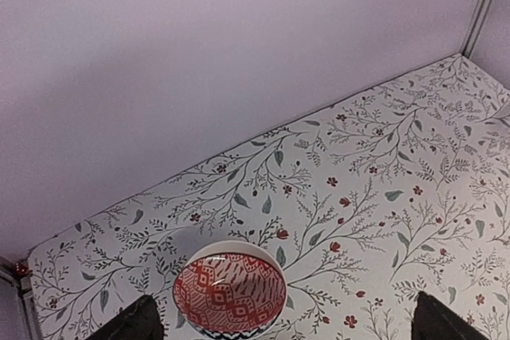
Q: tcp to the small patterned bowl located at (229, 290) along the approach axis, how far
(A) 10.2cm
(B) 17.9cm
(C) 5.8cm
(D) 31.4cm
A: B
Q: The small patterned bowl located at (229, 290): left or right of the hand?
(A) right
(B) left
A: B
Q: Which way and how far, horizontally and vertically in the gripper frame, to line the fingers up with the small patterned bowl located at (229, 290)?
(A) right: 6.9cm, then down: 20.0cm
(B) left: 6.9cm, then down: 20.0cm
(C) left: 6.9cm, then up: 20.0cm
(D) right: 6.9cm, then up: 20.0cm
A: B
